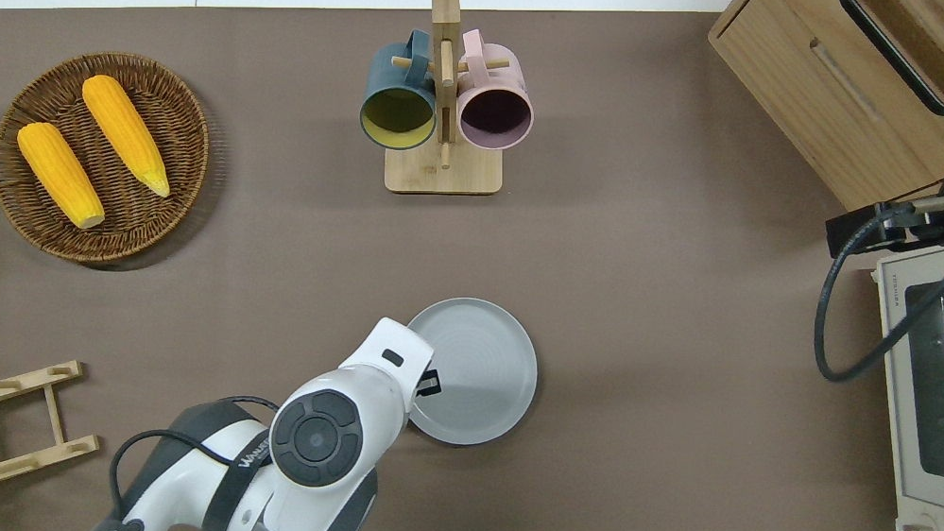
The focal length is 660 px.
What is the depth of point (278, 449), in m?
0.487
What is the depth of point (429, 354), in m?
0.641
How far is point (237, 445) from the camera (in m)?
0.538
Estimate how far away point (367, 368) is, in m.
0.608
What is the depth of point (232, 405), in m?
0.577
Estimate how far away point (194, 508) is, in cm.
52.2
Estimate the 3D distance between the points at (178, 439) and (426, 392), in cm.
29.6
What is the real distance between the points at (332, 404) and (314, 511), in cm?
8.5
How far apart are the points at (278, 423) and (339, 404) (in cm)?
4.7
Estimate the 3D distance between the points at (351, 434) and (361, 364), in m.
0.134
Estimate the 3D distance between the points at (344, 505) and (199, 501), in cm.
11.4
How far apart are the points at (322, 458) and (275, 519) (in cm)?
7.1
